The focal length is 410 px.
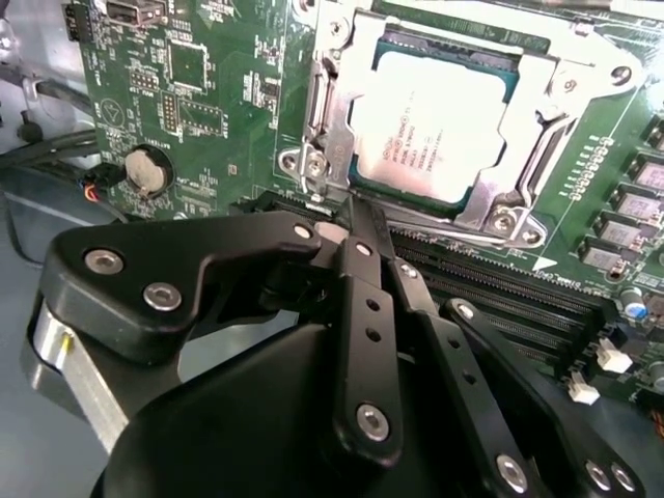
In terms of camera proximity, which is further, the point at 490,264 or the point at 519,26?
the point at 490,264

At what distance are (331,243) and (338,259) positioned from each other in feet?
0.036

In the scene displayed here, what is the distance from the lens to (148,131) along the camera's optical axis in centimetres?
17.8

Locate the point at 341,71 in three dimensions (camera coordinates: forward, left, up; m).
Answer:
(0.132, -0.004, 0.056)

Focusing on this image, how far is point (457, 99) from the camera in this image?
12.4cm

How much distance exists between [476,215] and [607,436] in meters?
0.107

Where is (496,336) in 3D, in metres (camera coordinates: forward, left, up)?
(0.113, -0.046, -0.025)

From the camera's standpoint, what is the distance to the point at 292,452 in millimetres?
62

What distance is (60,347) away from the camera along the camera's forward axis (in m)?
0.073

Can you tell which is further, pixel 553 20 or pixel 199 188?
pixel 199 188

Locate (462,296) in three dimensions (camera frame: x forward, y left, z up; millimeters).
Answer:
(168, -54, -21)

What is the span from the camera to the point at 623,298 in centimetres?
14.6

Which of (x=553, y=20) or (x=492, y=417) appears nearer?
(x=492, y=417)

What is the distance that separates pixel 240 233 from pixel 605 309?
132mm

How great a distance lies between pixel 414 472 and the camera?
0.225 ft

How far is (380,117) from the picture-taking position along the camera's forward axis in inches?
5.30

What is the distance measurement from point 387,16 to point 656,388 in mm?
177

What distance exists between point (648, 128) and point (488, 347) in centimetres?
8.1

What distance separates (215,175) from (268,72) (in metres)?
0.053

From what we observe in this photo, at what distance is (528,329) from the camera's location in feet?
0.540

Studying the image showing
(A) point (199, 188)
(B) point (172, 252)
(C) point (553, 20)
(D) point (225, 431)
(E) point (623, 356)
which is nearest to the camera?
(D) point (225, 431)

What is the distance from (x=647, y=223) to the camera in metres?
0.132

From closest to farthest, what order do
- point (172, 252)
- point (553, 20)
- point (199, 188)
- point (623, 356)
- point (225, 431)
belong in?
point (225, 431), point (172, 252), point (553, 20), point (623, 356), point (199, 188)
